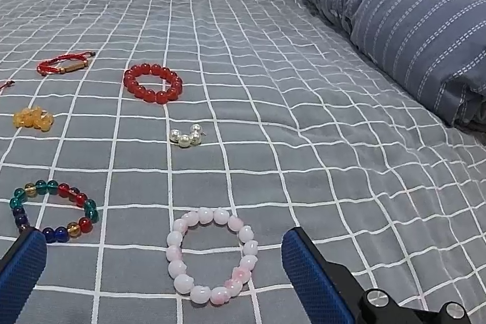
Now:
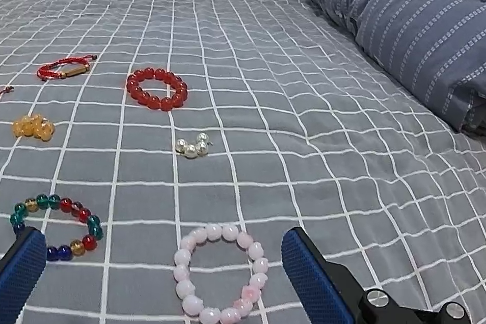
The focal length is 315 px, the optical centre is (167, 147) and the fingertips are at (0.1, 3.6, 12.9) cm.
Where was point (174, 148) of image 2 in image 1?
[169, 138]
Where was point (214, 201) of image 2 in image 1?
[206, 188]
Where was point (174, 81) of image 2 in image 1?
[170, 76]
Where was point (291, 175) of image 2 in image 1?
[281, 164]
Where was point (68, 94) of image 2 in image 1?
[67, 88]
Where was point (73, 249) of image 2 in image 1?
[69, 231]
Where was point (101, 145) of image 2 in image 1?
[98, 135]
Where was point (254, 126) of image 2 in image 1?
[247, 118]
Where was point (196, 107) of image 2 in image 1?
[190, 101]
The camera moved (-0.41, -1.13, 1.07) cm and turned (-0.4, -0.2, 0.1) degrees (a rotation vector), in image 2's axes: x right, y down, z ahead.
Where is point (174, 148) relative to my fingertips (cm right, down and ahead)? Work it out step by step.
Same point in image 1: (169, 138)
Lens distortion: small
Corrected for the turn = (169, 138) rotated by (0.4, 0.2, -0.1) degrees = (170, 136)
Parallax in y = 136 - 148 = -12 px
Pixels from centre = 136 - 147 = -11 px
Depth = (focal length * move down - pixels from centre * move ahead) / parallax = (315 * (-1.13) - (-11) * 1.07) / (-12) = (-355.95 - (-11.77)) / (-12) = -344.18 / (-12) = 28.7 cm
Right of the camera = (x - centre x) * depth / focal length = (174 - 167) * 28.7 / 315 = 0.6 cm
Down from the camera = (y - centre y) * depth / focal length = (148 - 147) * 28.7 / 315 = 0.1 cm
From the fingertips = (right, down, depth) - fingertips = (0.6, 0.1, 28.7) - (0.1, 3.6, 12.9) = (0.5, -3.5, 15.8) cm
Between the fingers? no
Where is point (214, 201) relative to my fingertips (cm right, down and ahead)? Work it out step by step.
Same point in image 1: (206, 188)
Lens distortion: too large to triangulate
Estimated depth ≈ 24.1 cm
Right of the camera ≈ 3.7 cm
Down from the camera ≈ 4.3 cm
From the fingertips = (right, down, depth) - fingertips = (3.7, 4.3, 24.1) - (0.1, 3.6, 12.9) = (3.6, 0.7, 11.2) cm
Between the fingers? no
